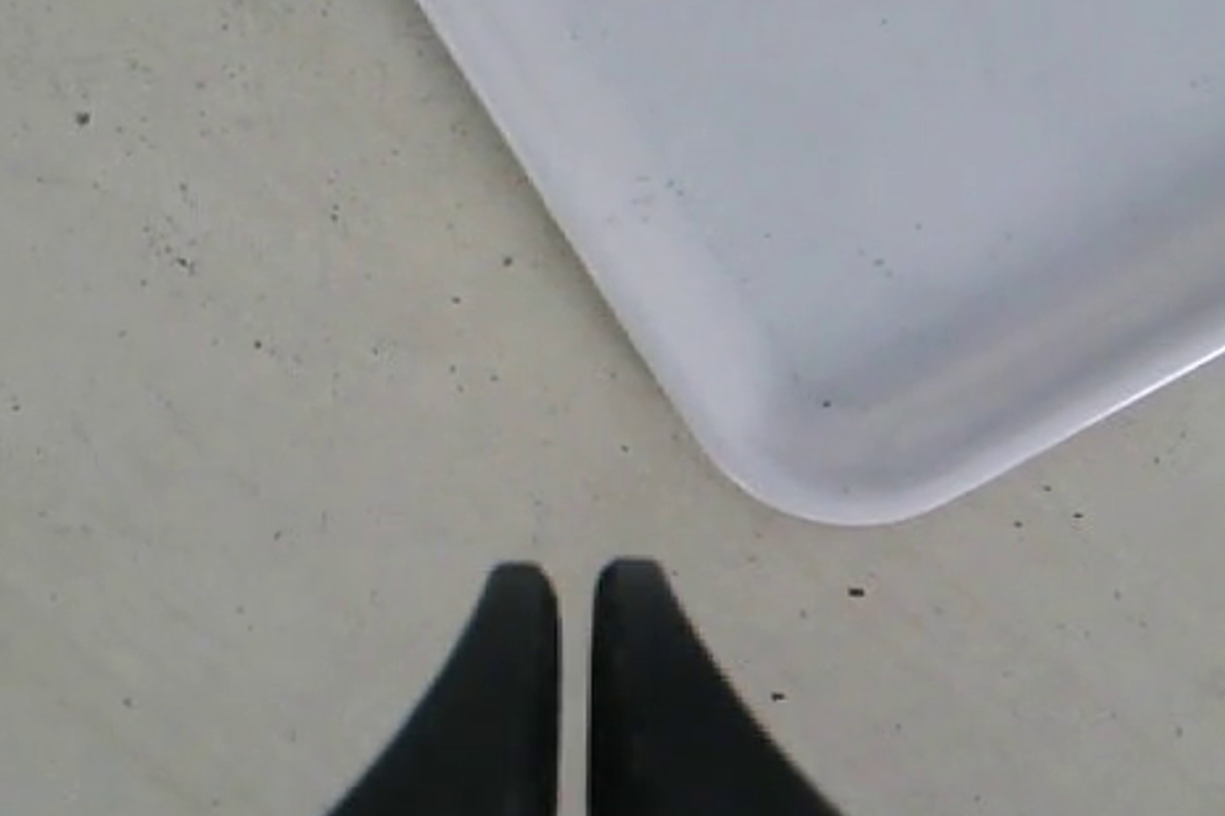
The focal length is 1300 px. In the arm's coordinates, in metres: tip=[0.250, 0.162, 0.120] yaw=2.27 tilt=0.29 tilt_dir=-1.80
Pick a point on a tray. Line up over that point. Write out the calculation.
Tray: pixel (935, 125)
Where the gripper would land: (682, 402)
Gap right in the picture ≈ 0.042 m
Gap up in the picture ≈ 0.052 m
Picture right, in the arm's axes = (cos(yaw), sin(yaw)) = (cos(2.27), sin(2.27)) = (-0.644, 0.765)
Picture up, in the arm's axes = (-sin(yaw), cos(yaw)) = (-0.765, -0.644)
Move = gap right · picture right + gap up · picture up = 0.042 · (-0.644, 0.765) + 0.052 · (-0.765, -0.644) = (-0.067, -0.001) m
Goal = tip + move = (0.250, 0.162) + (-0.067, -0.001) = (0.183, 0.161) m
Distance to move = √((-0.067)² + (-0.001)²) = 0.067 m
Already lined up (within 0.02 m)? 0.067 ≥ 0.02, so no
